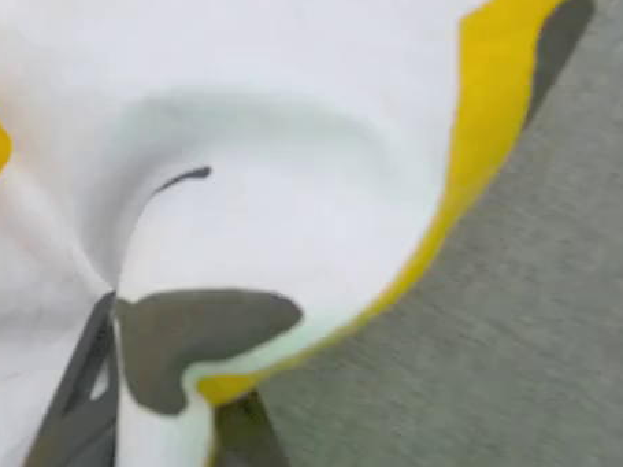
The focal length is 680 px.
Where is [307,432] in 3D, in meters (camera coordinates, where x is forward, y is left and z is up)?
(0.117, 0.001, -0.034)

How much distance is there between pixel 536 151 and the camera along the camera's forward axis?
13.9 cm

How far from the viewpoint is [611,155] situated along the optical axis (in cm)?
14.3

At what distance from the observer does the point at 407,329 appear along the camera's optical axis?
125 mm

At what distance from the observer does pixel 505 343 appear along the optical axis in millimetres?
128

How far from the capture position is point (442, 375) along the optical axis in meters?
0.12

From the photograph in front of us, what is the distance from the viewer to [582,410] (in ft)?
0.42

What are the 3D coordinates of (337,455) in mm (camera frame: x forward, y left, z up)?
(117, -5, -38)

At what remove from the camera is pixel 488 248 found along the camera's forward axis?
0.13m

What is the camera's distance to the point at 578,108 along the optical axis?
0.14m

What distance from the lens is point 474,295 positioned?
5.09 inches
